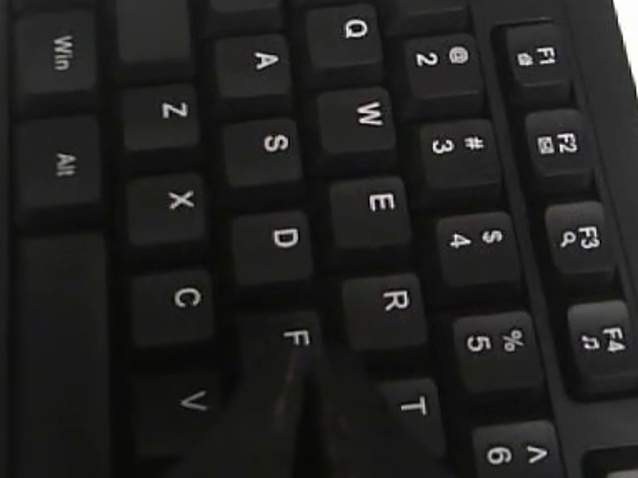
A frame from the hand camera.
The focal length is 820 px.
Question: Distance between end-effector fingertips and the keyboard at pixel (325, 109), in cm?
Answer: about 6.9 cm

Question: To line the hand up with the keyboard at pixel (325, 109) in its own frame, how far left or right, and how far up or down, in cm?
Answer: right: 0.5 cm, up: 3.7 cm

